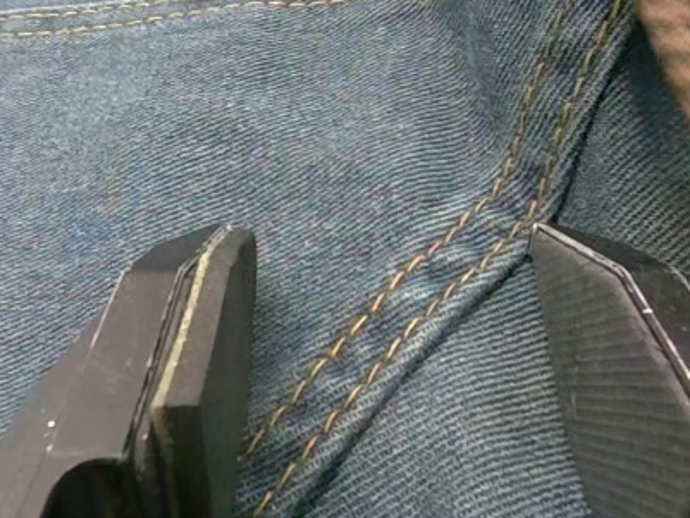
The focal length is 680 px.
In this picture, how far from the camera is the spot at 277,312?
About 10.2 centimetres
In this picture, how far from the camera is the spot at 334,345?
About 9.8 centimetres
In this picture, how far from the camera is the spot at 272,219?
About 11.1 centimetres
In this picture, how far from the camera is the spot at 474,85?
About 11.5 centimetres
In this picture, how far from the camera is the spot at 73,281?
About 10.4 centimetres
